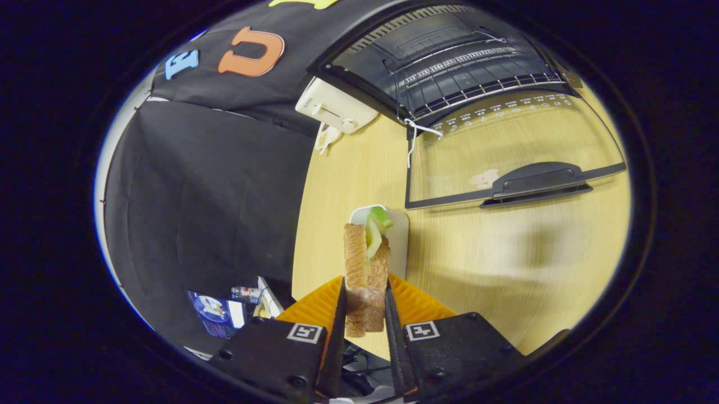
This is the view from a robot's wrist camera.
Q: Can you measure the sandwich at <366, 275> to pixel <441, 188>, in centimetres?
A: 15.7 centimetres
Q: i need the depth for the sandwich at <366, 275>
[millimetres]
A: 111 millimetres
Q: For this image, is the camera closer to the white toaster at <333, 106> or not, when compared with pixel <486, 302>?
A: nope
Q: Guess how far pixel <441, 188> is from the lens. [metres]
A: 0.210 metres
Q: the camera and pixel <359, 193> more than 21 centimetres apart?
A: yep
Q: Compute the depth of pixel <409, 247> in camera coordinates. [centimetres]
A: 21.7 centimetres
